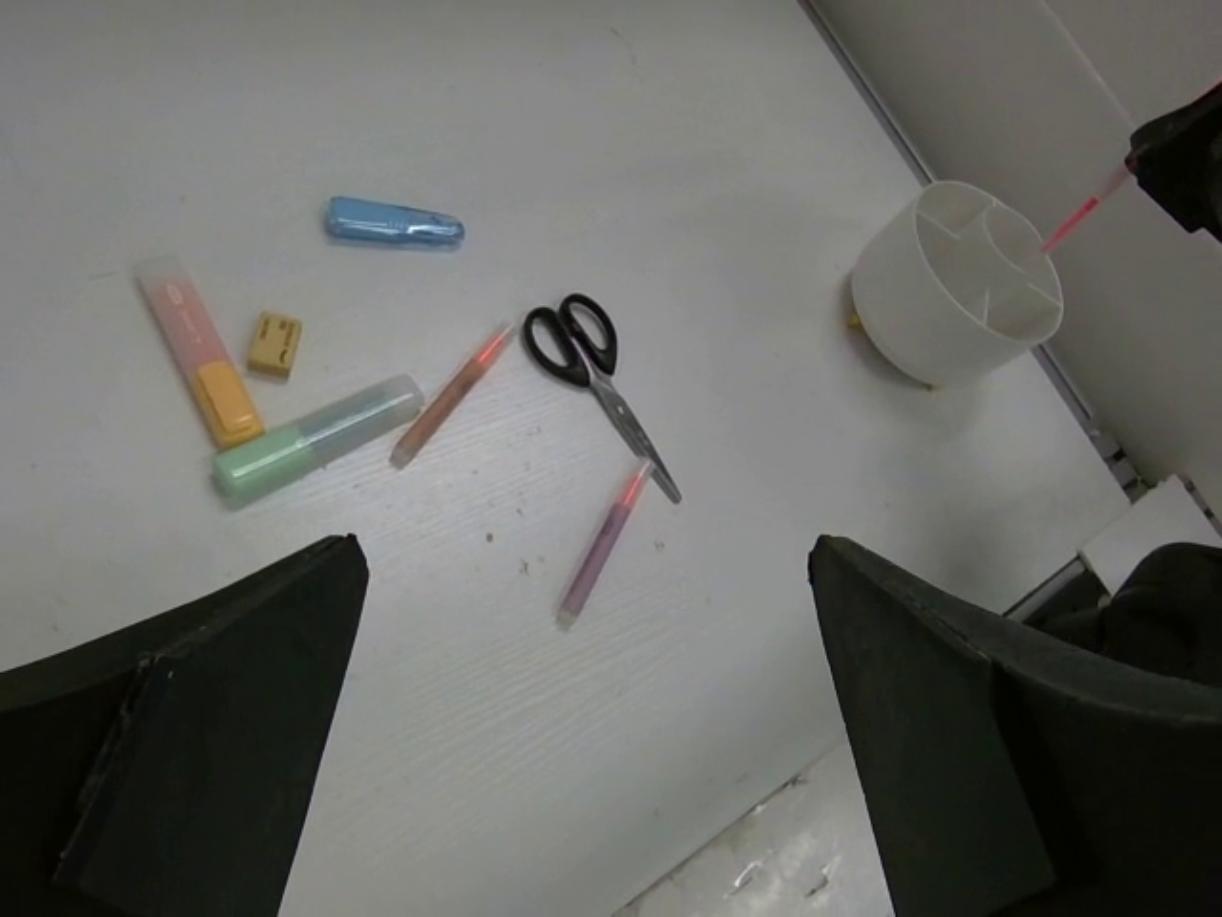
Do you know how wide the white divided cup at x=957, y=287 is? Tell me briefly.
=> The white divided cup at x=957, y=287 measures 157 mm across.
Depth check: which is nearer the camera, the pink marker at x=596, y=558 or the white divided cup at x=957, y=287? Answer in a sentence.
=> Between the white divided cup at x=957, y=287 and the pink marker at x=596, y=558, the nearer to the camera turns out to be the pink marker.
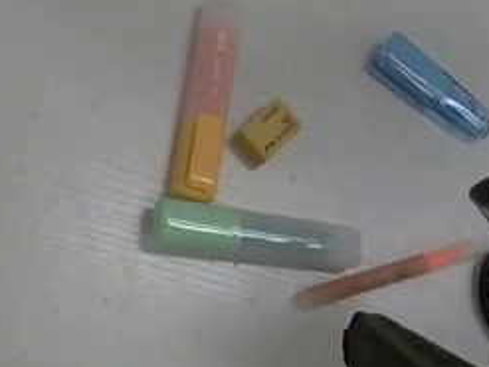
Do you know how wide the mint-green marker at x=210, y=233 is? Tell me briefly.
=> The mint-green marker at x=210, y=233 measures 27 mm across.
